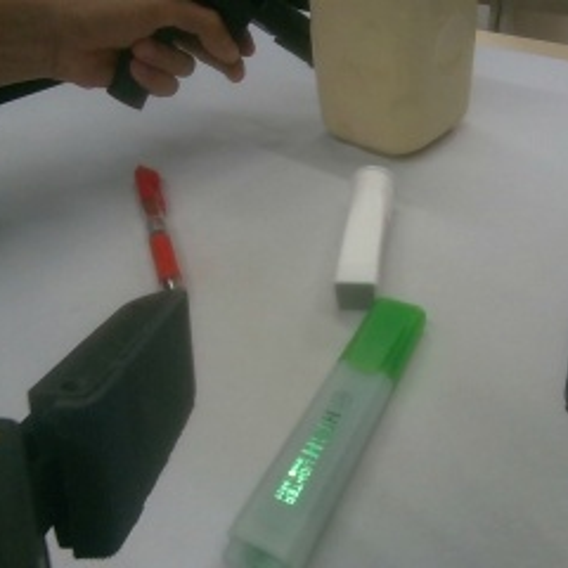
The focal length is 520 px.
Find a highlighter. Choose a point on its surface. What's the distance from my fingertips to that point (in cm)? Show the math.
Where the fingertips would meet: pixel (373, 314), depth ≈ 11.2 cm
Highlighter: pixel (334, 431), depth ≈ 17.5 cm
Ahead = object depth - fingertip depth = 17.5 - 11.2 = 6.3 cm
Right of the fingertips ≈ -0.8 cm
Down from the fingertips ≈ 4.4 cm
Straight-line distance = √(ahead² + right² + down²) = √(6.3² + (-0.8)² + 4.4²) = 7.7 cm
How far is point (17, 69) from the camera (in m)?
0.29
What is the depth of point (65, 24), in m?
0.29
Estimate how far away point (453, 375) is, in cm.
20.8
